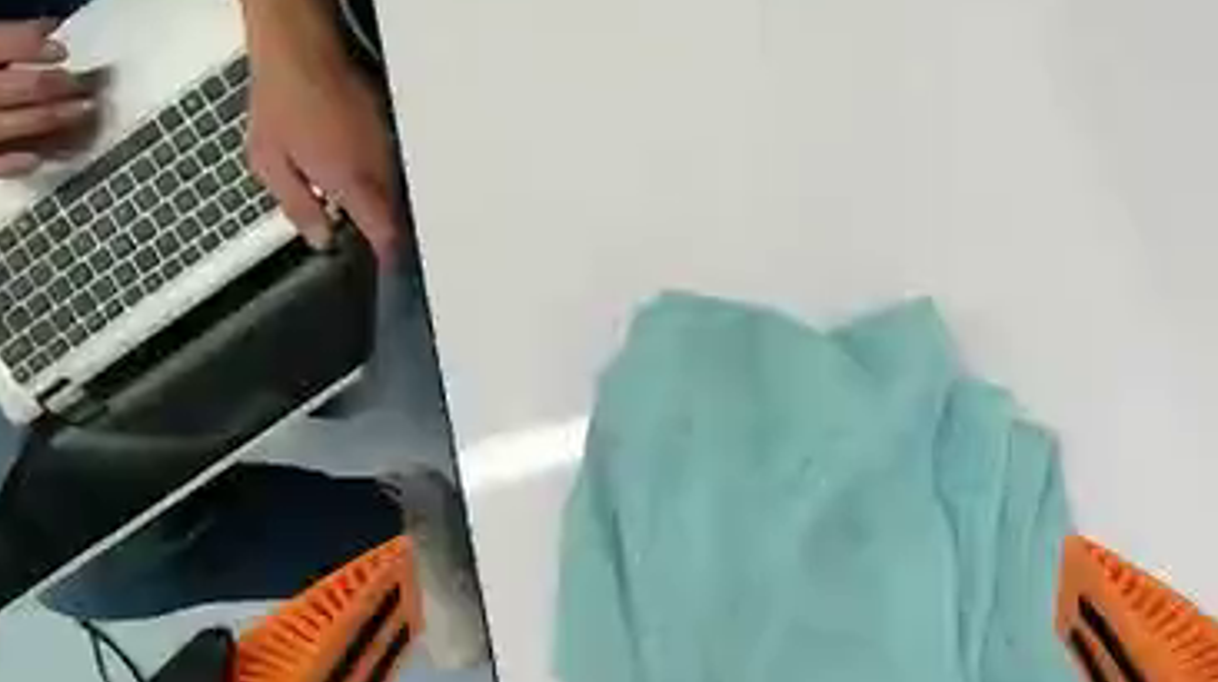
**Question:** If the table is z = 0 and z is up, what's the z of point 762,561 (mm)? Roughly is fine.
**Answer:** 51 mm

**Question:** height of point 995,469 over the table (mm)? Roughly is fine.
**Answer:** 15 mm

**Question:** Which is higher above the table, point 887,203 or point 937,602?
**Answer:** point 937,602

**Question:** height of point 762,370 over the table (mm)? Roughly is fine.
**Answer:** 45 mm

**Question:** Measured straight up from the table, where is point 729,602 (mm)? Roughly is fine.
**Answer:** 52 mm

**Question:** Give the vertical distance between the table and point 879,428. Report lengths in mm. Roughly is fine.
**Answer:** 41 mm

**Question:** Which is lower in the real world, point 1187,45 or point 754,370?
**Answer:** point 1187,45

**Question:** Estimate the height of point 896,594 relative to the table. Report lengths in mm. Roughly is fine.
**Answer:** 39 mm

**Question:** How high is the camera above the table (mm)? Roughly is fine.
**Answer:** 309 mm

